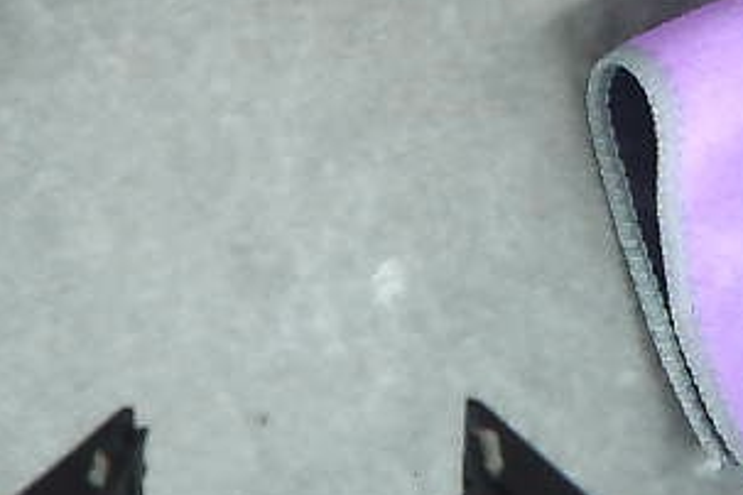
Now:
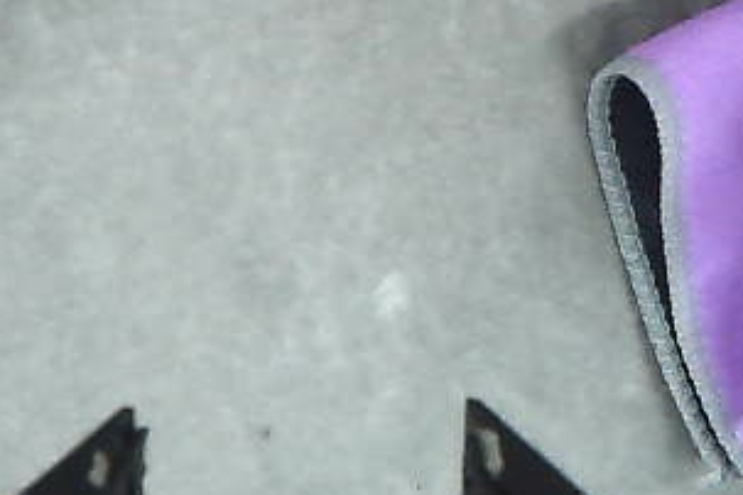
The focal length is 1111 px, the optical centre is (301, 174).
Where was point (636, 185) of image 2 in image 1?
[634, 173]
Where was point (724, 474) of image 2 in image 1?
[723, 462]
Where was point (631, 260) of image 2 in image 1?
[629, 248]
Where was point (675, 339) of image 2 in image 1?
[673, 327]
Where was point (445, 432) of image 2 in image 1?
[443, 419]
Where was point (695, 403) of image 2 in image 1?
[693, 391]
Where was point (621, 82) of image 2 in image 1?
[620, 71]
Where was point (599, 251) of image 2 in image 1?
[598, 238]
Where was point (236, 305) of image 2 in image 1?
[234, 291]
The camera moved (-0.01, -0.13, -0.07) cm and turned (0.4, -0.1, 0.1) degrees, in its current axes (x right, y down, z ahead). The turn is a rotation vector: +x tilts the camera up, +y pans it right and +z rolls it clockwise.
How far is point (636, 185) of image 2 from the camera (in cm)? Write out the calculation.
Match in image 1: (634, 173)
Lens distortion: small
Corrected for the turn = (634, 173) rotated by (-0.4, 0.1, -0.1) degrees = (636, 180)
Disparity in y = 180 - 185 = -5 px, too small to triangulate
Estimated depth ≈ 27.6 cm
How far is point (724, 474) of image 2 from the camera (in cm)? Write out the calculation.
Match in image 1: (723, 462)
Lens distortion: small
Corrected for the turn = (723, 462) rotated by (-0.4, 0.1, -0.1) degrees = (727, 470)
Disparity in y = 470 - 474 = -4 px, too small to triangulate
Estimated depth ≈ 28.6 cm
